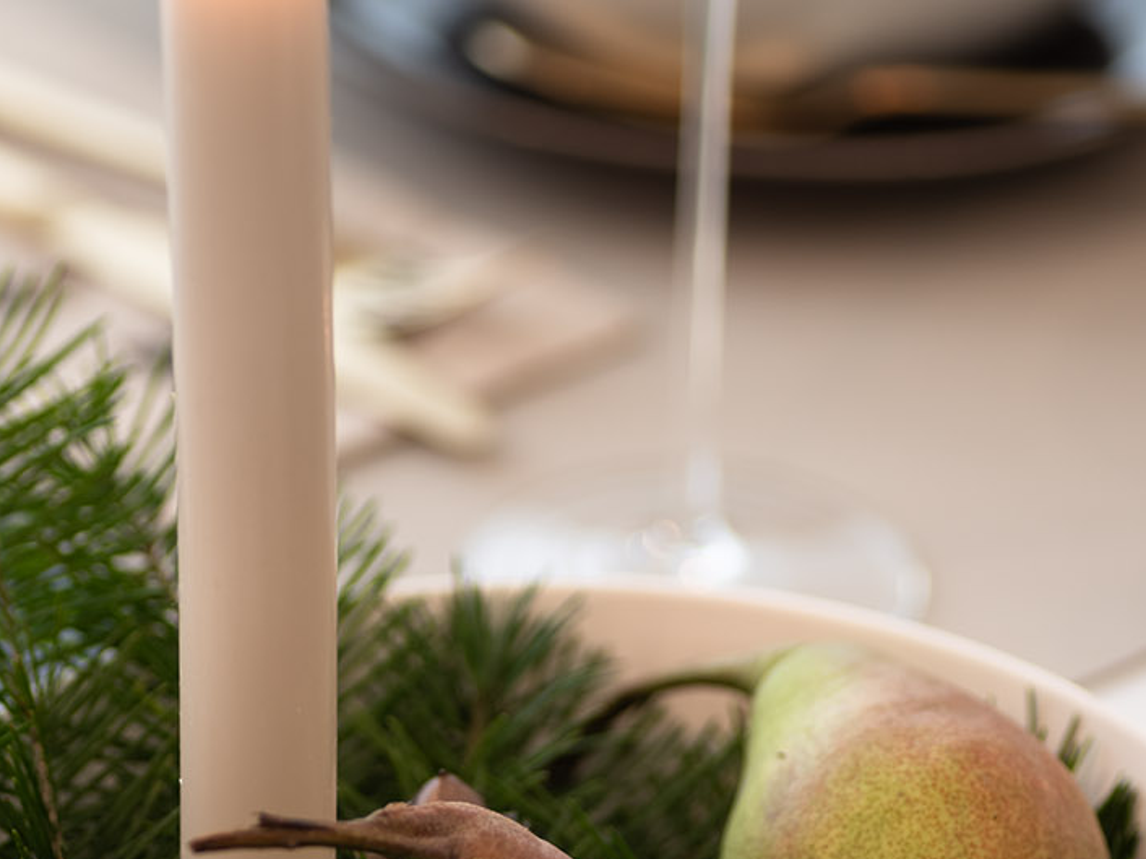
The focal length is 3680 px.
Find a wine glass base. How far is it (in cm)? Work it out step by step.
Position in the image: (703, 556)
Edge pixels: (479, 526), (921, 561)
Size in pixels = sqrt((921 - 479)^2 + (561 - 526)^2) = 443 px
True size: about 8.2 cm
Depth = focal length * true size / size in pixels = 3680 * 8.2 / 443 = 68.1 cm
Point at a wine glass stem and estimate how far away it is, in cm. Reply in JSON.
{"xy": [708, 172], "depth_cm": 69.7}
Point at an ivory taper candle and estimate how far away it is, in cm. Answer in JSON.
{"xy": [250, 354], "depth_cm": 44.2}
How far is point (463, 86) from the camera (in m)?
0.780
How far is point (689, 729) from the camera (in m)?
0.567
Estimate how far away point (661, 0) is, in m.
0.772
